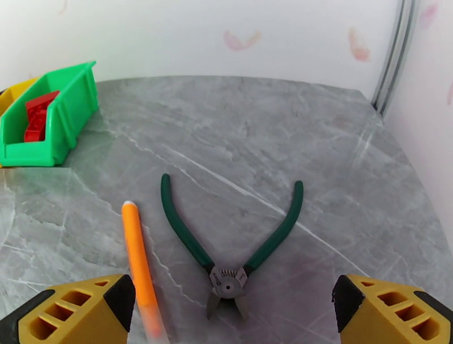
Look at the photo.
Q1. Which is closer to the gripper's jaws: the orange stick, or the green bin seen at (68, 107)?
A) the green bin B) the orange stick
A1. B) the orange stick

